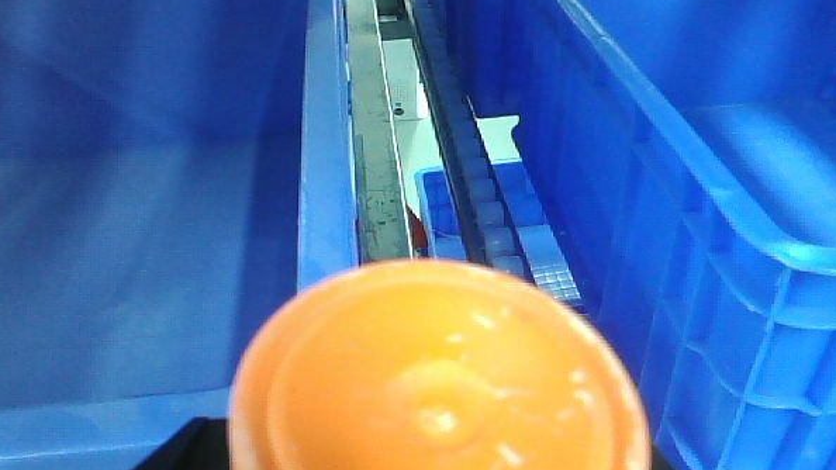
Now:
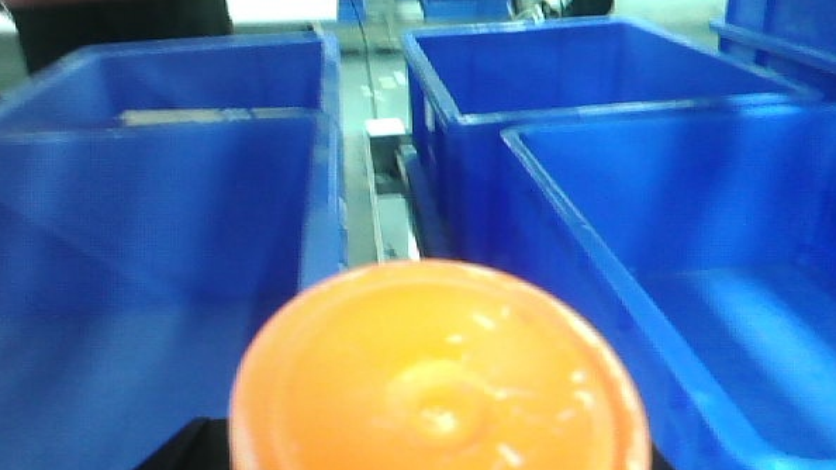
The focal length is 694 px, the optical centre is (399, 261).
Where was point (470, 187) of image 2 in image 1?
[483, 15]
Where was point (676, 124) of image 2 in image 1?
out of view
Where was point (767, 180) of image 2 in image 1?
[800, 4]
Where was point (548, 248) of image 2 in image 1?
[564, 70]
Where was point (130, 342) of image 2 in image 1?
[135, 178]
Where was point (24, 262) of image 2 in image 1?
[20, 95]
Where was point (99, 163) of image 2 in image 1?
out of view
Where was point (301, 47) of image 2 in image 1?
out of view
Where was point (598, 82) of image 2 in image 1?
out of view
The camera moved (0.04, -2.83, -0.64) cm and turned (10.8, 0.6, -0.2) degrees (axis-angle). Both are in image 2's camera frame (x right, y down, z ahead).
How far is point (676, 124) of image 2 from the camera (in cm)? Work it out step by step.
Match in image 1: out of view, so can't triangulate
Estimated depth ≈ 59.9 cm
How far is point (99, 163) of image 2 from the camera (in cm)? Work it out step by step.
Match in image 1: out of view, so can't triangulate
Estimated depth ≈ 58.3 cm
